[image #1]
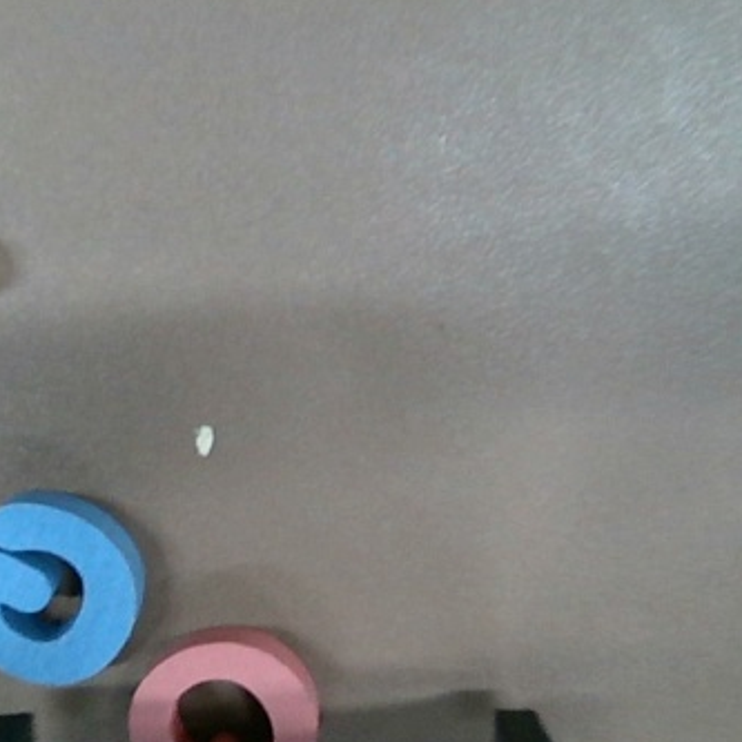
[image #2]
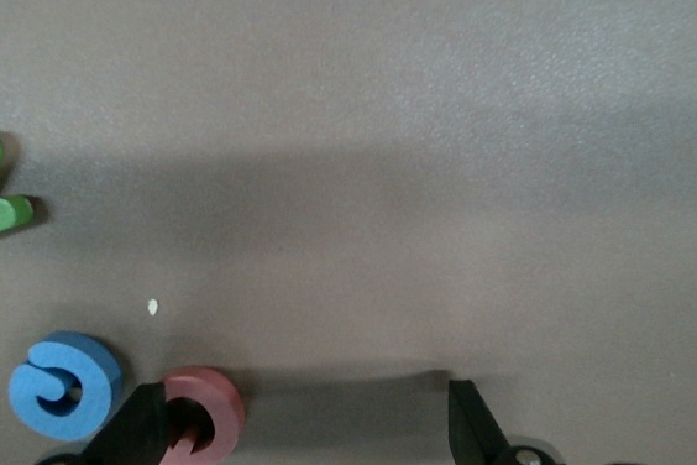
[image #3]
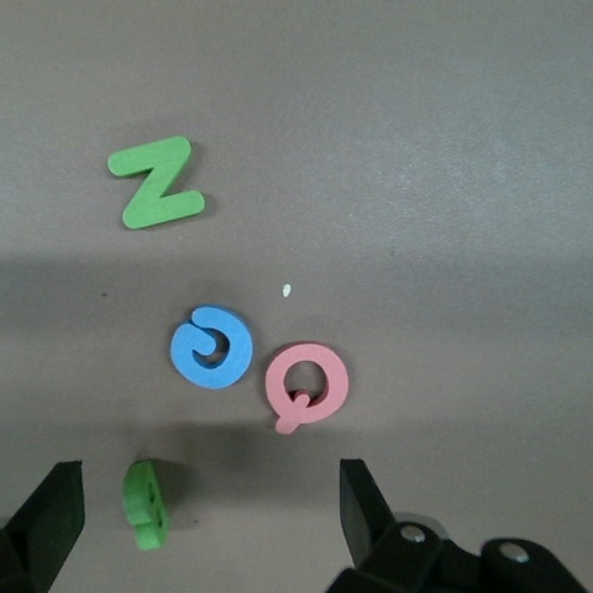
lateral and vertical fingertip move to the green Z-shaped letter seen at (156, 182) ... left by 0.02 m, then up by 0.10 m
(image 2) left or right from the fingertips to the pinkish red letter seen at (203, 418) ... left
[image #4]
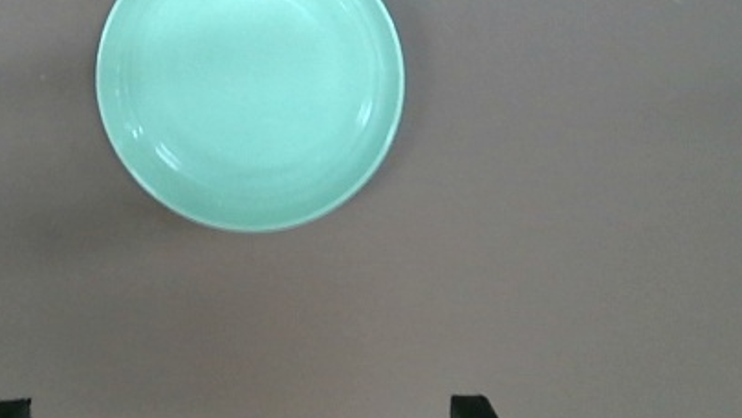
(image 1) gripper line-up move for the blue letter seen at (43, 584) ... left by 0.04 m, then up by 0.03 m
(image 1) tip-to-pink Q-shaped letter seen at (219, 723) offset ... left by 0.01 m, then up by 0.01 m, then back by 0.01 m
